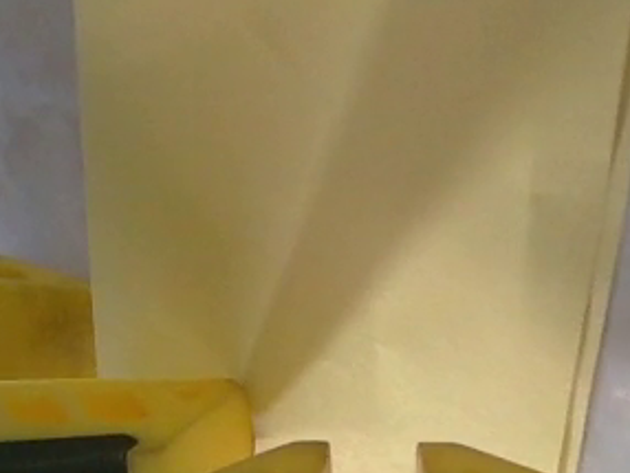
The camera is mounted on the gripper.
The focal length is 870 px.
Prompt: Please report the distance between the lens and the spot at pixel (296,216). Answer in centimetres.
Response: 14

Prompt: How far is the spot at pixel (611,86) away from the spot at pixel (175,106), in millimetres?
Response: 81

